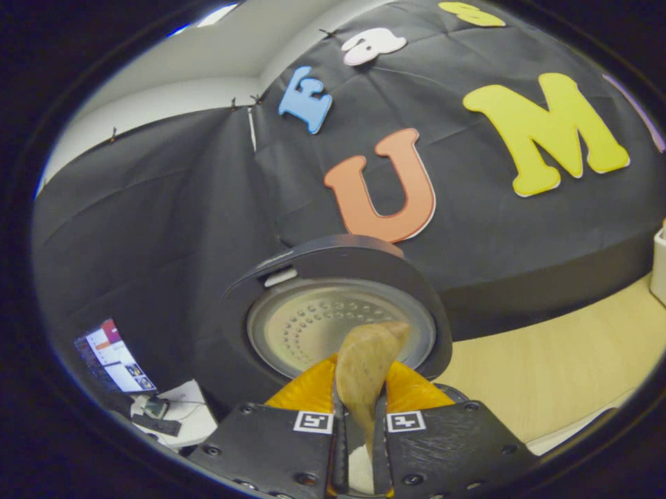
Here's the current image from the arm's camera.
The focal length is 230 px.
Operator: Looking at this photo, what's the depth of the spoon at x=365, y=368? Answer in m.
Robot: 0.086 m
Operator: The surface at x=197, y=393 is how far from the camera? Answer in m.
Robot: 0.662 m
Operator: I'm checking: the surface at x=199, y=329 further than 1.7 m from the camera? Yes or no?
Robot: no
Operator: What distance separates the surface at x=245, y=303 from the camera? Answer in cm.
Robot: 13.6 cm
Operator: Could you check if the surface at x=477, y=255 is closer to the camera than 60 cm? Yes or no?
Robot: yes
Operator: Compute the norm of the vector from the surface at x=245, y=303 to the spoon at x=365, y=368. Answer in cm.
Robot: 8.8 cm
